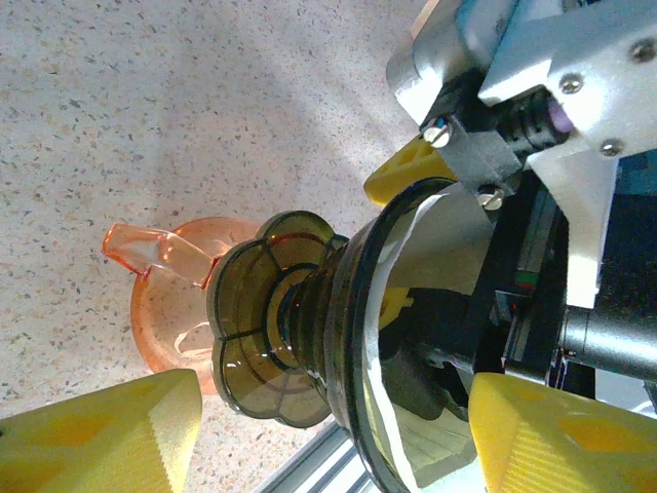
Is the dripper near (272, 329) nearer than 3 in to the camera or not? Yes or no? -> No.
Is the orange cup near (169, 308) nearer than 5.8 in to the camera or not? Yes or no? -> No.
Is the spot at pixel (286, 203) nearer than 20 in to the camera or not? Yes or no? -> Yes.
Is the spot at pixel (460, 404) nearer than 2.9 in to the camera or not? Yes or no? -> No.
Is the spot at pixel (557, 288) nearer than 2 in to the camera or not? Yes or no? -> No.
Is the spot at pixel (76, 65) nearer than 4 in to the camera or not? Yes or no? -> No.
